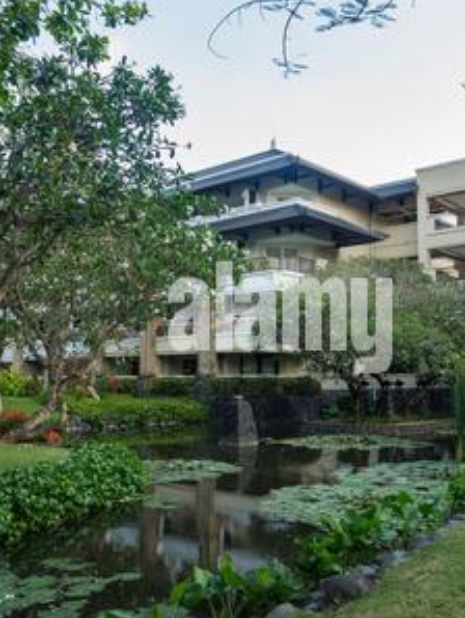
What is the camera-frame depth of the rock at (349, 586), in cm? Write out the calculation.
Edges: (320, 596), (372, 579)
Physical span across the line of sight ≈ 33.7 cm
Span in the image = √((372 − 320)² + (596 − 579)²) = 55 px
Focal length ≈ 730 px
Depth = focal length × physical span ÷ span in the image = 730 × 33.7 ÷ 55 = 447.3 cm
